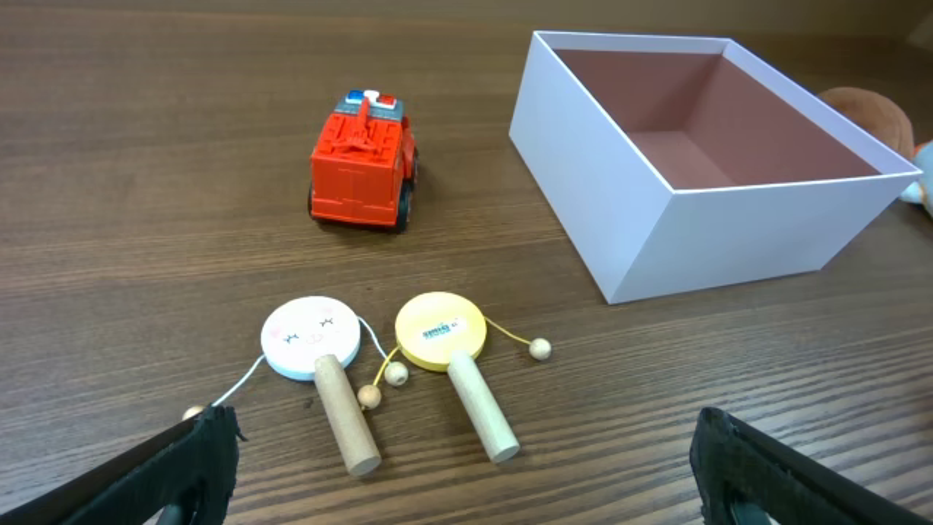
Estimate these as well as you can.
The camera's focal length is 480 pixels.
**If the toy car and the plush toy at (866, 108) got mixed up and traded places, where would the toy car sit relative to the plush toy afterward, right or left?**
Right.

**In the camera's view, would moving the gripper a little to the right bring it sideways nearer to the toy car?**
No.

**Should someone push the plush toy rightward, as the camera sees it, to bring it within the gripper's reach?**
No.

